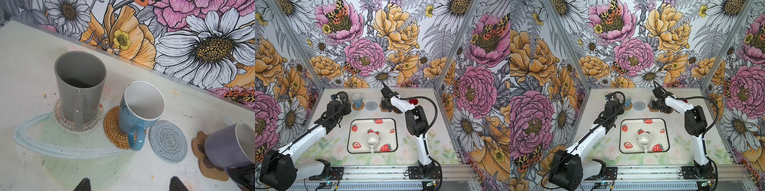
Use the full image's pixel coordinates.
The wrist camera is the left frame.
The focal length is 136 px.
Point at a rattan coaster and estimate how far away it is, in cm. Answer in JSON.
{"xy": [112, 126], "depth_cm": 32.1}
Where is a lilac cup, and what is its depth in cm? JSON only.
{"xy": [230, 147], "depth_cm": 28.6}
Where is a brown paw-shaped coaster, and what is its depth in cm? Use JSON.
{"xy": [211, 172], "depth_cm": 34.4}
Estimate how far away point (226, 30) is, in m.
0.38
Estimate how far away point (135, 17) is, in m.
0.39
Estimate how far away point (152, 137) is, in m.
0.34
